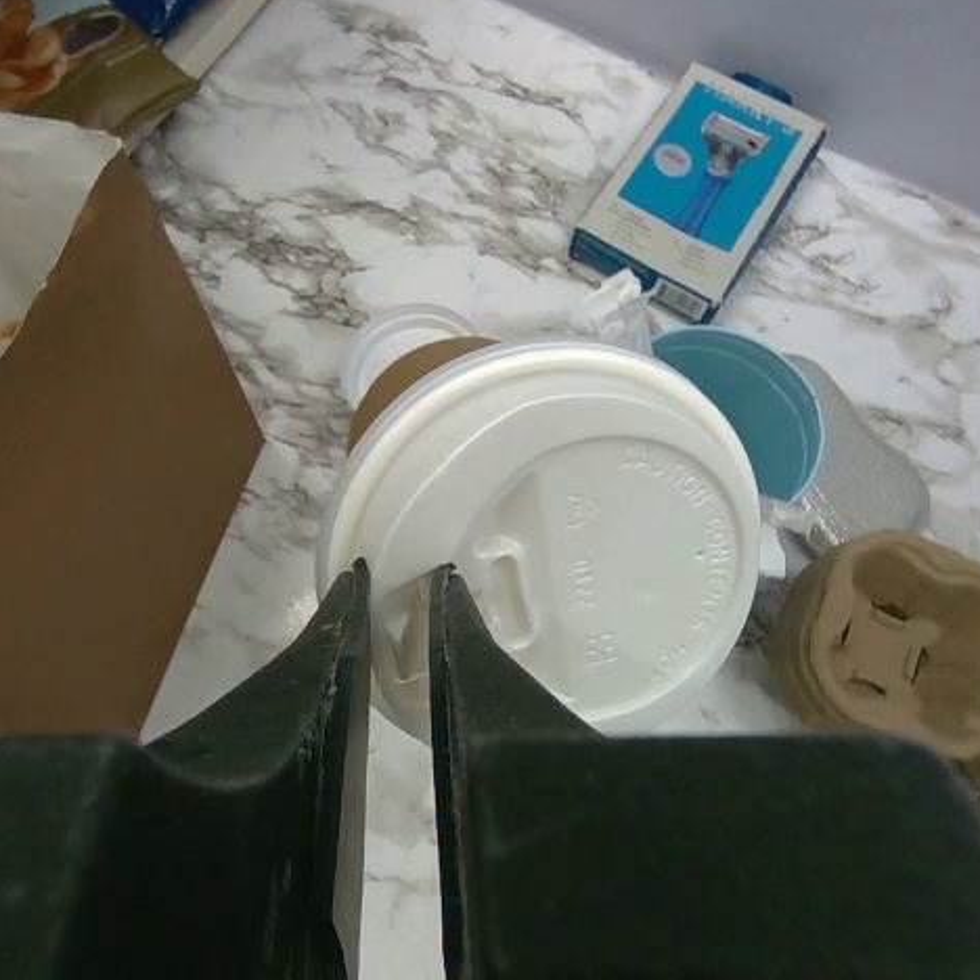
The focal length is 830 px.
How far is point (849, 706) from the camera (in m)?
0.41
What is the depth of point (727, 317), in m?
0.59
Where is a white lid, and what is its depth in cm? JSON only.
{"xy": [566, 468], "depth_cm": 14.6}
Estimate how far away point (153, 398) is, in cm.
36.3
